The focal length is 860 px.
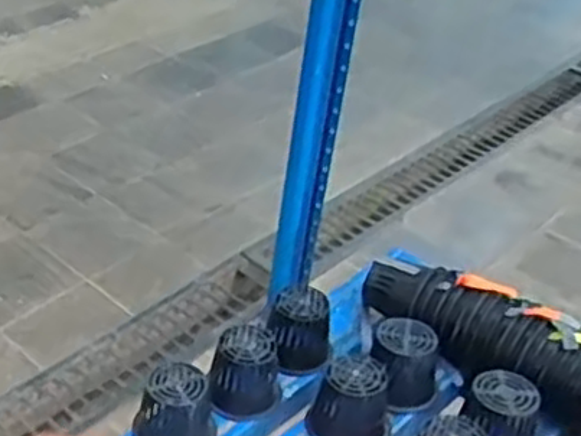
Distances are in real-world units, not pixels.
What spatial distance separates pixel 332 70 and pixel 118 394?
2.776ft

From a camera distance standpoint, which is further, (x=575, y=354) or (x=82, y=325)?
(x=82, y=325)

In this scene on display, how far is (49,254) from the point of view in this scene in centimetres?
225.7

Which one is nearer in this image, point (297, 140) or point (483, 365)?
point (483, 365)

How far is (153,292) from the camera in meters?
2.21

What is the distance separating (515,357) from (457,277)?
0.311ft

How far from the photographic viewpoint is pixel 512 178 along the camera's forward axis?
285.0 cm

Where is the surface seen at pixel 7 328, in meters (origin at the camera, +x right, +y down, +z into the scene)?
(-0.700, 0.274, 2.038)

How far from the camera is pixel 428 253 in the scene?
255.6 cm

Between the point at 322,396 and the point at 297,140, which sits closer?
the point at 322,396

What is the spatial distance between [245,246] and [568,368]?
1.67 meters

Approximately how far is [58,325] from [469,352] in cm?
141.8

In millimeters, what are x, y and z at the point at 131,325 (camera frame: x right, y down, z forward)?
(-398, 270, 2110)

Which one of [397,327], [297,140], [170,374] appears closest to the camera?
[170,374]

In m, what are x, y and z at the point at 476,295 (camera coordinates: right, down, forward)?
(0.179, 0.077, 0.885)

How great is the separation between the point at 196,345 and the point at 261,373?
132.4 centimetres

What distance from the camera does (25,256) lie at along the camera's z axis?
2.23 metres

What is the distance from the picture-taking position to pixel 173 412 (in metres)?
0.75

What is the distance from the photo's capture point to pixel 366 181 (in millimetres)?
2807

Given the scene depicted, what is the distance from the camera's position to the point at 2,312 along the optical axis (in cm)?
206.8

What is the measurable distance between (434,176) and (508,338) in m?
2.03

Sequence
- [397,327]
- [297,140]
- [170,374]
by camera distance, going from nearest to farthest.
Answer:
[170,374] → [397,327] → [297,140]

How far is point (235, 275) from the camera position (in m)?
2.34
